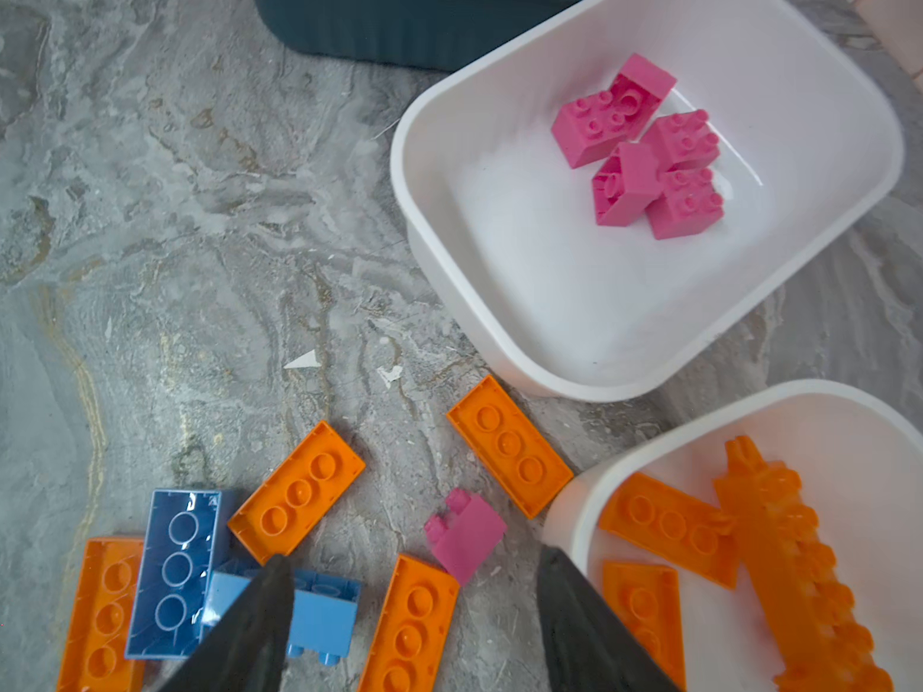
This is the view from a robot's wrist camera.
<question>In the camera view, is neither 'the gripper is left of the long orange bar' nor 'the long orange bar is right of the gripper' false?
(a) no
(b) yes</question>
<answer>b</answer>
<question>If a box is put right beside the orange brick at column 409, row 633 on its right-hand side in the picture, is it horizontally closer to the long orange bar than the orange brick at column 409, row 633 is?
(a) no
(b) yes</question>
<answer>b</answer>
